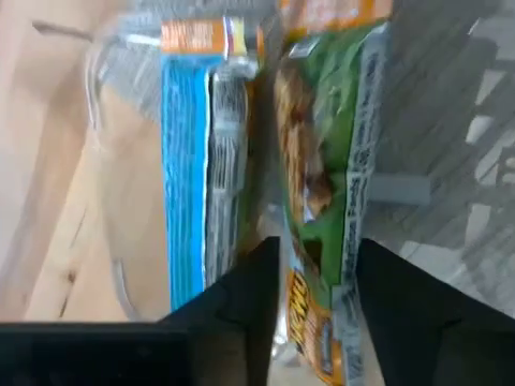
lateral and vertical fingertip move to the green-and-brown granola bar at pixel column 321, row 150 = Left by 0.3cm, up by 3.6cm
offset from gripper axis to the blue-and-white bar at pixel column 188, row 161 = Left by 4.5cm, up by 2.6cm
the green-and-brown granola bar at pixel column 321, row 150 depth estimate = 9.0cm
